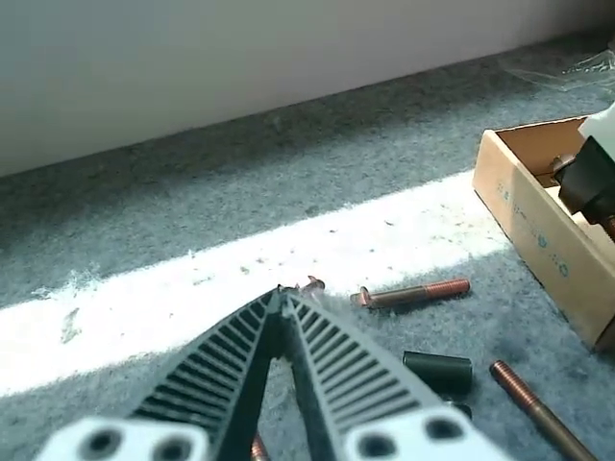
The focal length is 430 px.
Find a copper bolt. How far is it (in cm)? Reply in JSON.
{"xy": [438, 290], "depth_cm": 26.7}
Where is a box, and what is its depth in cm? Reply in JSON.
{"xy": [569, 254], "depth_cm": 23.5}
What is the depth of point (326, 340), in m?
0.107
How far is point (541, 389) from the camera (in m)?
0.224
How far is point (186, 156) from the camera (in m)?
0.418
